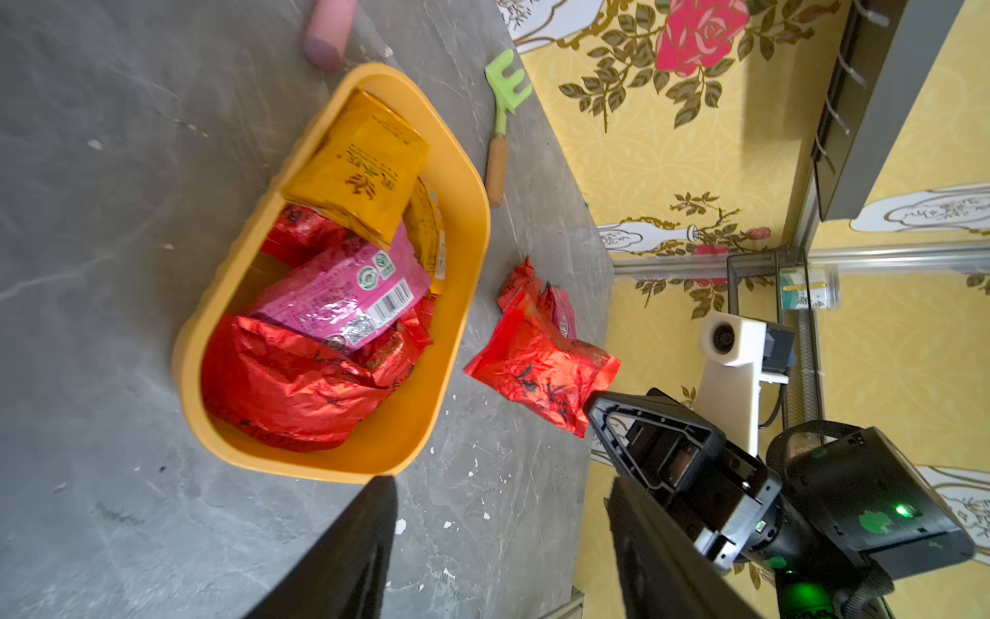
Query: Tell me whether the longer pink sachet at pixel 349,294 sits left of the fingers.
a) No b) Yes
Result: b
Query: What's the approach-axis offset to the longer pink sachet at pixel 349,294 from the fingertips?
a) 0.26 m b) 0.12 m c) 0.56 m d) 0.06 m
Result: b
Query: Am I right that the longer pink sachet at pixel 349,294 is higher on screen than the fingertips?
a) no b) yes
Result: b
